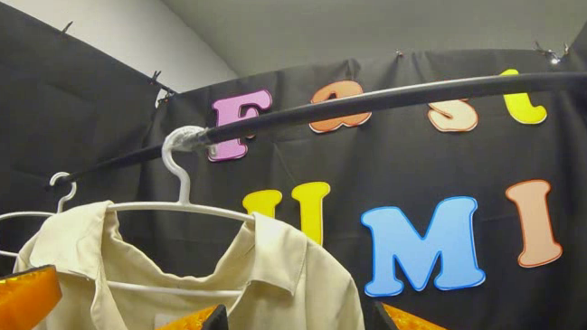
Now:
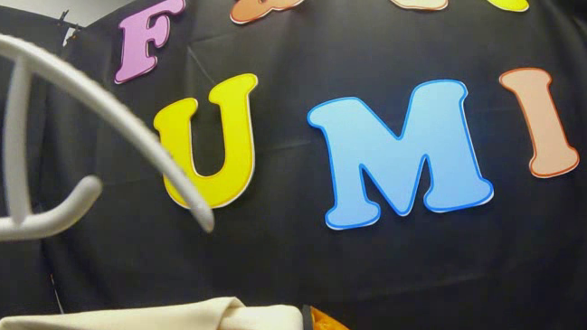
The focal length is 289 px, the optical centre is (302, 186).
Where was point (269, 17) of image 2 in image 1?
[339, 130]
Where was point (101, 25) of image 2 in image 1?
[194, 98]
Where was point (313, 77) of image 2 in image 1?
[368, 186]
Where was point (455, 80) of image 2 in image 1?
[470, 196]
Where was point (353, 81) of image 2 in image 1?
[397, 192]
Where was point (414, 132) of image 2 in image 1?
[434, 235]
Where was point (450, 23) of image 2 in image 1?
[477, 142]
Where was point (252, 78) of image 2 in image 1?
[326, 186]
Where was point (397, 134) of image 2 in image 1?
[422, 236]
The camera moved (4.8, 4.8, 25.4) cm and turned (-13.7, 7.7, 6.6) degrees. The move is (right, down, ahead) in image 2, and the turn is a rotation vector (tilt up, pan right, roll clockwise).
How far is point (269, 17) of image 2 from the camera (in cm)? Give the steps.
Same point in image 1: (339, 130)
Lens distortion: too large to triangulate
Depth: about 60.7 cm
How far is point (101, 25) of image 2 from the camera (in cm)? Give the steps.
Same point in image 1: (194, 98)
Lens distortion: too large to triangulate
Depth: about 73.1 cm
